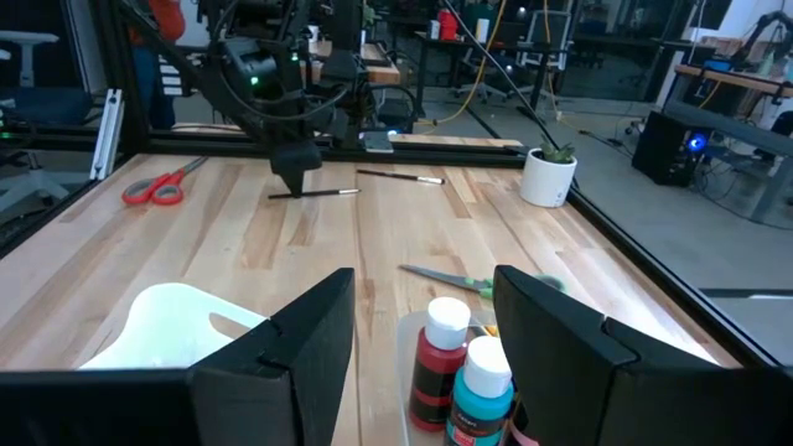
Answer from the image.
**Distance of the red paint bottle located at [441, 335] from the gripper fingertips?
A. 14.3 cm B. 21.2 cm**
A.

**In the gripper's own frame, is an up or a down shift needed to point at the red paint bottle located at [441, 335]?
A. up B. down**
B.

